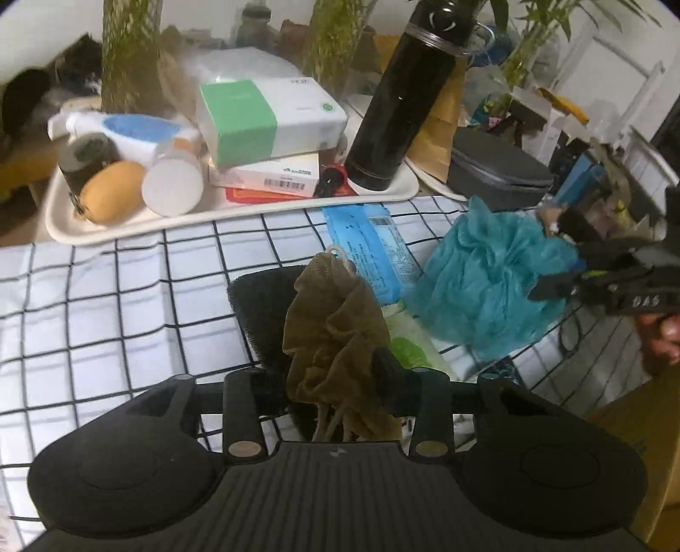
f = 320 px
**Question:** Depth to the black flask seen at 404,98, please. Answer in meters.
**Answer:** 0.279 meters

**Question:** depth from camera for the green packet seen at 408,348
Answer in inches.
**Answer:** 9.0 inches

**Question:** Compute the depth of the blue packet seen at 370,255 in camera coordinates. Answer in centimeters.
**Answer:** 28.9 centimeters

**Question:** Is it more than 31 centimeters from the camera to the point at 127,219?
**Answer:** no

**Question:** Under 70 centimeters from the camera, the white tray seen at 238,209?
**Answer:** yes

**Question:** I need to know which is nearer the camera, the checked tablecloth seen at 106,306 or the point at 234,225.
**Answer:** the checked tablecloth seen at 106,306

